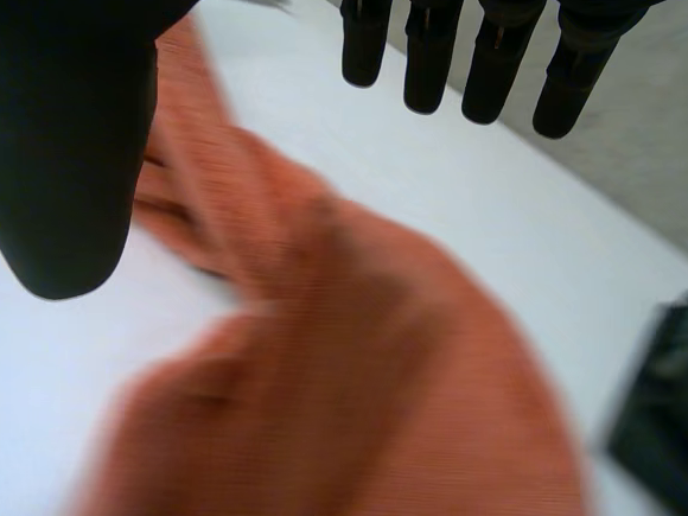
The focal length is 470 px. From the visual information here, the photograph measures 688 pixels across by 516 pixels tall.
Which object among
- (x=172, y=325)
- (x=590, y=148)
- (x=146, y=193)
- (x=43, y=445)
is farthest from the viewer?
(x=590, y=148)

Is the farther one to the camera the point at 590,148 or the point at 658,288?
the point at 590,148

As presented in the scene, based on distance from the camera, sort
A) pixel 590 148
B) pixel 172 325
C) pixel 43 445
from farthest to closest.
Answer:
pixel 590 148, pixel 172 325, pixel 43 445

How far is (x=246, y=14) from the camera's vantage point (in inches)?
23.45

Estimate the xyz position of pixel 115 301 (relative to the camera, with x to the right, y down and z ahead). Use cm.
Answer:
(-12.1, 2.3, 24.8)

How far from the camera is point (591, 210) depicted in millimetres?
600

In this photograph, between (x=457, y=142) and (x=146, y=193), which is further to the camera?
(x=457, y=142)

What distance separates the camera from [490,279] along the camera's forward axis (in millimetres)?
390

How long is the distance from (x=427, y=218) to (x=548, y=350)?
0.485ft

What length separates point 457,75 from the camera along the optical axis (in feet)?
2.386

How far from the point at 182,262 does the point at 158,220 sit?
1.40 inches

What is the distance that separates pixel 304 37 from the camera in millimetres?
628

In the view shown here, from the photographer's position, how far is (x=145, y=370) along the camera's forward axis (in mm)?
227

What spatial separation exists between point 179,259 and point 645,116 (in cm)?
61.4

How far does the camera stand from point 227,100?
16.99 inches

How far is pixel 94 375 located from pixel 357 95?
1.438 ft

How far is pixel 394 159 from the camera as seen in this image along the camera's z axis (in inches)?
18.65

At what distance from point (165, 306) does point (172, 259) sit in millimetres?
37

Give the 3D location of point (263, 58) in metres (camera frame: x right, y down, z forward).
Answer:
(-0.090, -0.225, 0.524)

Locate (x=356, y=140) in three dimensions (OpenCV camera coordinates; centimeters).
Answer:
(1.3, -11.8, 47.1)

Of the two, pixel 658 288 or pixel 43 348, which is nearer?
pixel 43 348

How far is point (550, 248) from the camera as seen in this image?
473 mm

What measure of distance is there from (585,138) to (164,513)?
67.8cm
